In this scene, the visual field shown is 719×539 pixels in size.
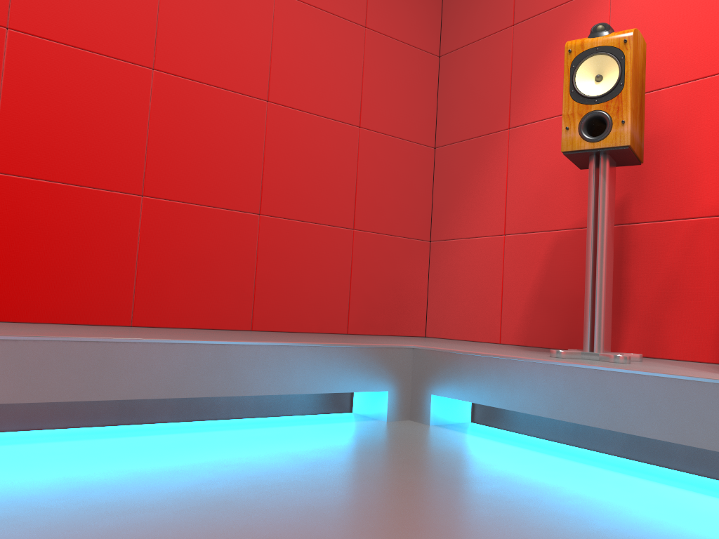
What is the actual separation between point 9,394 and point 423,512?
96cm

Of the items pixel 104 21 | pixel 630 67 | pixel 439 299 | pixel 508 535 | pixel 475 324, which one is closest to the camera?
pixel 508 535

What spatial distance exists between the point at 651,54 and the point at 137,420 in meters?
2.22

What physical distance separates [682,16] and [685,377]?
154 cm

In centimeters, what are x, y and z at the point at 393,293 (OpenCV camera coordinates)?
(17, 12, 311)

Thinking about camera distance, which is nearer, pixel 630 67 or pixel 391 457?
pixel 391 457

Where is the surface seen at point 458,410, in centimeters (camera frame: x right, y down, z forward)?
(34, 48, 210)

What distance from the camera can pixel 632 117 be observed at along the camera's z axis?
1.88m

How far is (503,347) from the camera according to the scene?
244 cm

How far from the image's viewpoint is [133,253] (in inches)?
92.9

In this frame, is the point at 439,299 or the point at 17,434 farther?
the point at 439,299

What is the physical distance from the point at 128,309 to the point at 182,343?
81 centimetres

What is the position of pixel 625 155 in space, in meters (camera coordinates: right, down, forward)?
(0.83, -0.35, 1.93)

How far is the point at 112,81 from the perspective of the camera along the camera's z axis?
233cm

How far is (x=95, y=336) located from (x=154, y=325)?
0.81 m

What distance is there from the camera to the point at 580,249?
8.33 feet

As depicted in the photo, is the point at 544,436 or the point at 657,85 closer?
the point at 544,436

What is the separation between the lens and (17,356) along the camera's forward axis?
1.41 metres

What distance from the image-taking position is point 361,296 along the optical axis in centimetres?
299

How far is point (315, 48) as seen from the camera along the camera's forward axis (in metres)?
2.87

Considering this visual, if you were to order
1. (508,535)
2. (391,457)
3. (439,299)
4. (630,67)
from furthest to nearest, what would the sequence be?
(439,299) > (630,67) > (391,457) > (508,535)

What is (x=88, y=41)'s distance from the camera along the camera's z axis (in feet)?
7.49

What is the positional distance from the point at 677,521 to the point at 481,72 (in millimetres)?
2413
